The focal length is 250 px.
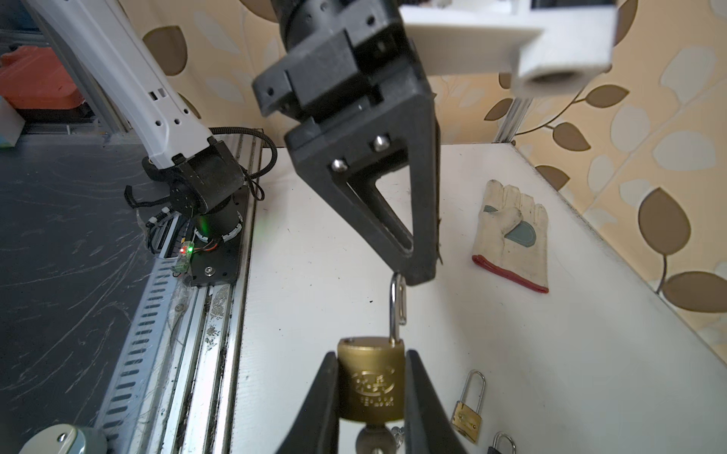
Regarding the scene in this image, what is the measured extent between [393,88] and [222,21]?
590mm

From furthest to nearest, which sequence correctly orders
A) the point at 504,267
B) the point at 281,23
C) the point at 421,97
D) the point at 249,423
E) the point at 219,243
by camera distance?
the point at 504,267
the point at 219,243
the point at 249,423
the point at 281,23
the point at 421,97

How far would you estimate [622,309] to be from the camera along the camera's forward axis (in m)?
0.438

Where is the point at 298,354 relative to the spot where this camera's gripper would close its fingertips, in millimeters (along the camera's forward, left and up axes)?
(236, 95, -112)

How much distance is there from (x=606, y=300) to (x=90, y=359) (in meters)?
0.752

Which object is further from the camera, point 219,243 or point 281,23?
point 219,243

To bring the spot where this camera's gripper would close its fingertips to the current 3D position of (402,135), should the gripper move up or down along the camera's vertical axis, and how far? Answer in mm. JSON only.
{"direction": "up", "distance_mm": 82}

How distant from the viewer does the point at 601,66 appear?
9.9cm

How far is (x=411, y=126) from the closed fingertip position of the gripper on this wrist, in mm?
86

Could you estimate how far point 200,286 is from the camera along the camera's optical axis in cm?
36.7

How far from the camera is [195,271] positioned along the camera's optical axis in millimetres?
371

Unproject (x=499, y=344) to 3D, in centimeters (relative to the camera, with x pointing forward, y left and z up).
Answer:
(37.2, -18.4, -16.9)

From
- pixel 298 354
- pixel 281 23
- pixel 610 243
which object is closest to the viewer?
pixel 281 23

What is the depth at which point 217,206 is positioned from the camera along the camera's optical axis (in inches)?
15.04

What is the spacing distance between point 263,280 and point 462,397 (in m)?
0.313

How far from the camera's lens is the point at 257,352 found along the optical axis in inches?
12.84

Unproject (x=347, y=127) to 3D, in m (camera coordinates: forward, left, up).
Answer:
(0.104, 0.010, 0.035)

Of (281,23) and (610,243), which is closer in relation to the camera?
(281,23)

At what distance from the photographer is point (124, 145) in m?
0.541

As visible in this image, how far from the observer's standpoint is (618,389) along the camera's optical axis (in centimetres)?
35.2

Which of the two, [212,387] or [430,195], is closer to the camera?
[430,195]

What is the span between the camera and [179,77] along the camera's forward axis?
0.543 meters

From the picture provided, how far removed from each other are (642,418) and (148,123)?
27.24 inches

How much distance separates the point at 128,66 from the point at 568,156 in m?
0.835

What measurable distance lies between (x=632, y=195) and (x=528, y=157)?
27.8cm

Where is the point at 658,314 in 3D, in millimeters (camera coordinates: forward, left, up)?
(440, -495, -152)

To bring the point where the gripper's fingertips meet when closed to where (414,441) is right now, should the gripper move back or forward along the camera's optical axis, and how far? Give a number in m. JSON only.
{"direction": "back", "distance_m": 0.026}
